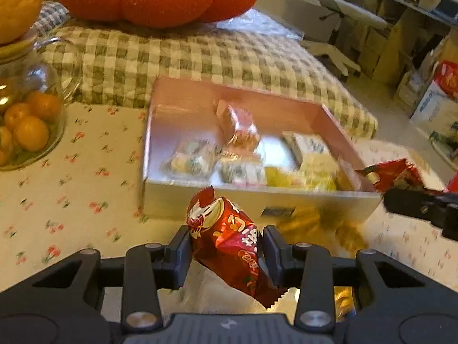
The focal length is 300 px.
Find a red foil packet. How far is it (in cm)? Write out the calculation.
Pixel: (224, 234)
Endpoints: (216, 273), (254, 225)
Span in pixels = sqrt((254 - 216)^2 + (273 - 225)^2) = 61 px
Actual span: about 3.0 cm
Depth = focal length * actual span / span in pixels = 300 * 3.0 / 61 = 14.8 cm
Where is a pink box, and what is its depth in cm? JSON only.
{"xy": [182, 108], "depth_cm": 39.6}
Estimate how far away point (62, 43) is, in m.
0.341
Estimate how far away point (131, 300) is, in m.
0.066
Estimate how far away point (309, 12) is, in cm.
203.2
